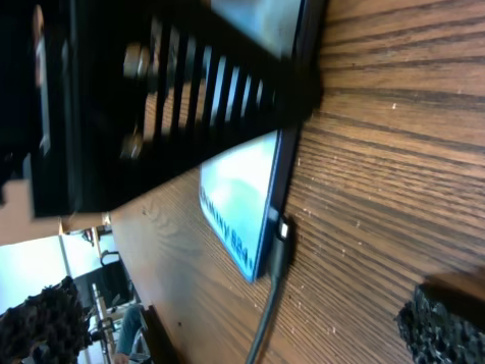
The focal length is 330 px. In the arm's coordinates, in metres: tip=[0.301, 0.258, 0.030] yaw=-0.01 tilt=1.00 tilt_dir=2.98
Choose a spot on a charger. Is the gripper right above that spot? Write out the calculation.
Charger: at (280, 235)
Where the gripper would land: (357, 256)
Error right in the picture ≈ -0.040 m
Error up in the picture ≈ -0.007 m (as if seen from straight overhead; perspective puts the point's pixel above the landing spot)
Picture right, in the arm's axes = (cos(yaw), sin(yaw)) = (cos(-0.01), sin(-0.01)) = (1.000, -0.010)
Picture up, in the arm's axes = (-sin(yaw), cos(yaw)) = (0.010, 1.000)
Move = error right · picture right + error up · picture up = -0.040 · (1.000, -0.010) + (-0.007) · (0.010, 1.000) = (-0.040, -0.007) m
Goal = tip + move = (0.301, 0.258) + (-0.040, -0.007) = (0.261, 0.251) m
Length of the move = √((-0.040)² + (-0.007)²) = 0.041 m
Lined up (within 0.02 m)? 0.041 ≥ 0.02, so no
